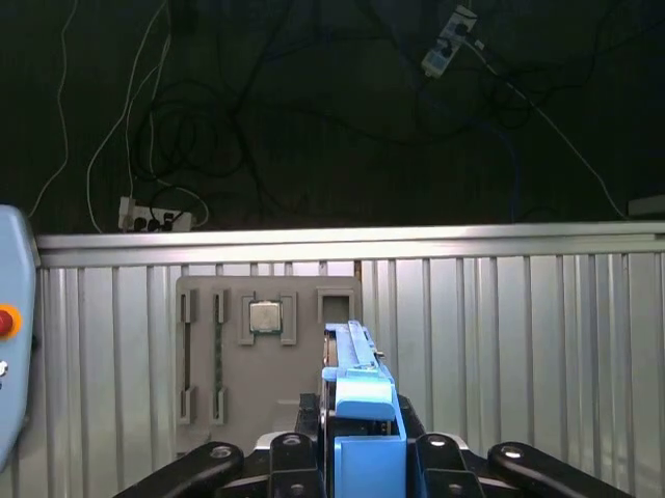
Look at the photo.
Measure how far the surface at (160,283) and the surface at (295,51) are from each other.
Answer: Straight line: 110 cm.
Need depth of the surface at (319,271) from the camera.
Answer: I'd estimate 48 cm.
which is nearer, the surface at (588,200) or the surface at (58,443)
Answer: Should be the surface at (58,443).
